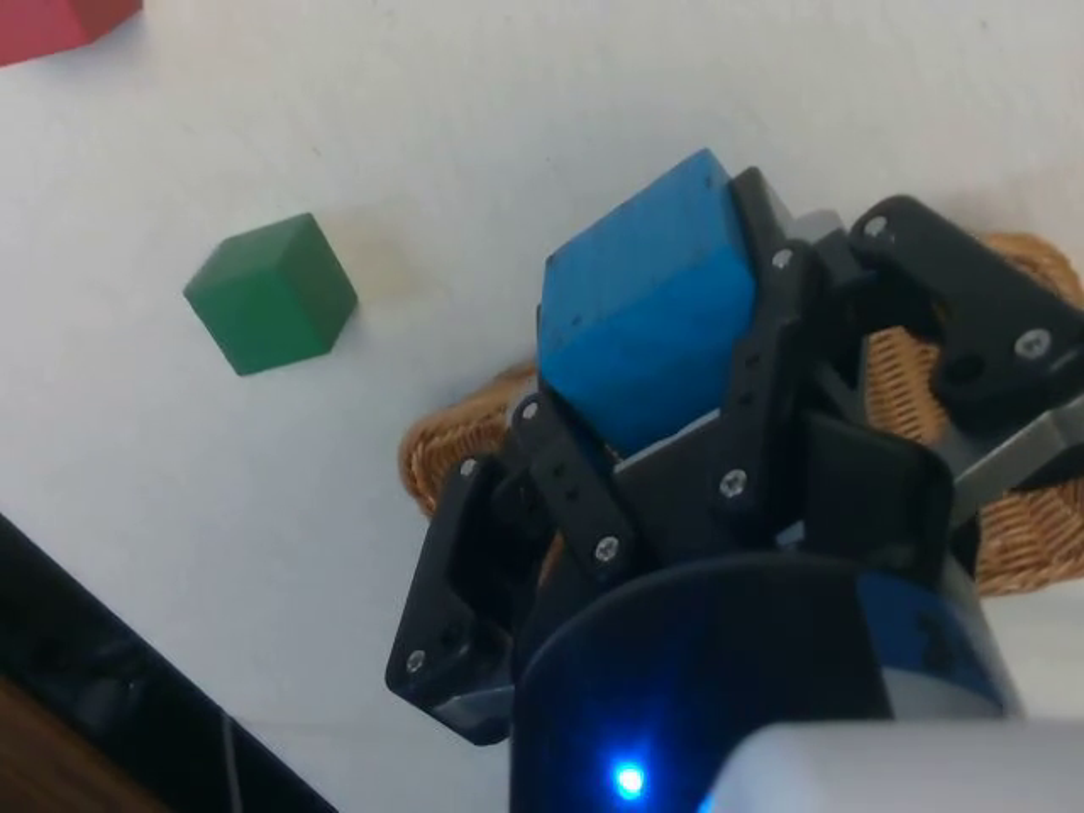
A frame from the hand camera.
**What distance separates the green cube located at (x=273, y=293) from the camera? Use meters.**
Maybe 0.447 meters.

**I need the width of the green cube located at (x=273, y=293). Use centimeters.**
Close to 6.9 centimeters.

